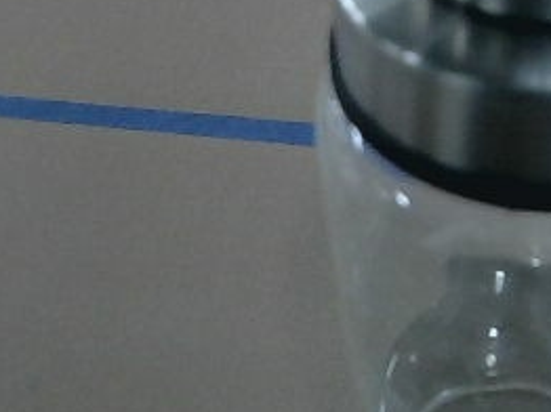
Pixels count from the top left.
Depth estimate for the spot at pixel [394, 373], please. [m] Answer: Its depth is about 0.146 m.
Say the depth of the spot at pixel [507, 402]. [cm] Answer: I'd estimate 14.0 cm.
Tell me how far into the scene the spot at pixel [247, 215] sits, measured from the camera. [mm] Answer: About 300 mm.
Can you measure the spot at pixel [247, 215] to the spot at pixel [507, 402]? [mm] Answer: Around 168 mm.
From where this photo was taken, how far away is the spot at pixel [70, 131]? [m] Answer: 0.333 m, roughly.
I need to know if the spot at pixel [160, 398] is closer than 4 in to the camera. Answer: no
